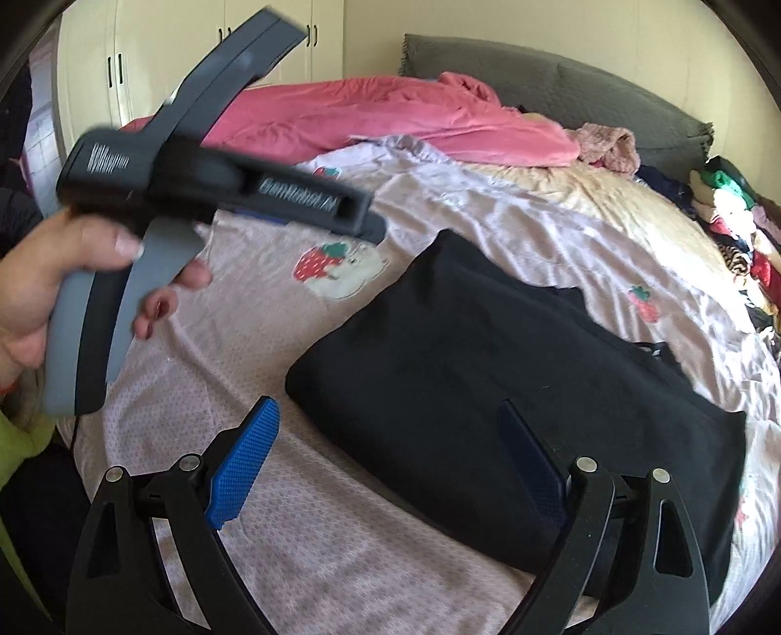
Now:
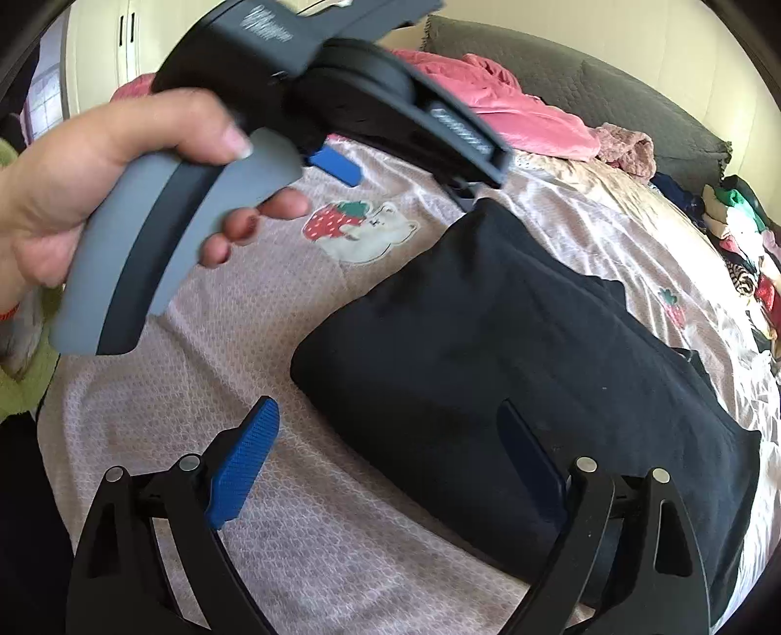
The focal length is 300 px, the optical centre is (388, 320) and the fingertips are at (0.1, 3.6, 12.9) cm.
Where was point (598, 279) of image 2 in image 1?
[554, 289]
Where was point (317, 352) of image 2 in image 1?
[306, 373]
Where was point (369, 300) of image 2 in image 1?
[343, 329]
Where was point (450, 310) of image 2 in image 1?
[408, 331]
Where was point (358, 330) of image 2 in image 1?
[336, 354]
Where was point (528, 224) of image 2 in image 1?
[493, 245]
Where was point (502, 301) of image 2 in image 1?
[455, 319]
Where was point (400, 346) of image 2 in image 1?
[366, 363]
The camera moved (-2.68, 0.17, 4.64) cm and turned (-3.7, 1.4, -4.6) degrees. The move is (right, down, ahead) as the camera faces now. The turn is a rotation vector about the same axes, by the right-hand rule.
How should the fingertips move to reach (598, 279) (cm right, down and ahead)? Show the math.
Match in image 1: (554, 289)
Lens distortion: too large to triangulate
Estimated depth ≈ 21.7 cm
Right of the camera ≈ 18.7 cm
Down from the camera ≈ -3.7 cm
From the fingertips = (right, down, depth) - fingertips = (18.7, -3.7, 21.7) - (0.1, 3.6, 12.9) = (18.6, -7.3, 8.8) cm
Between the fingers? no
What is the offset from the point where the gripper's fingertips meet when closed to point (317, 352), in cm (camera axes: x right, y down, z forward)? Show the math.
Match in image 1: (306, 373)
Lens distortion: too large to triangulate
Estimated depth ≈ 13.6 cm
Right of the camera = (x - centre x) × depth / focal length = (317 - 388) × 13.6 / 300 = -3.2 cm
Down from the camera = (y - centre y) × depth / focal length = (352 - 320) × 13.6 / 300 = 1.5 cm
From the fingertips = (right, down, depth) - fingertips = (-3.2, 1.5, 13.6) - (0.1, 3.6, 12.9) = (-3.3, -2.1, 0.7) cm
Between the fingers? no
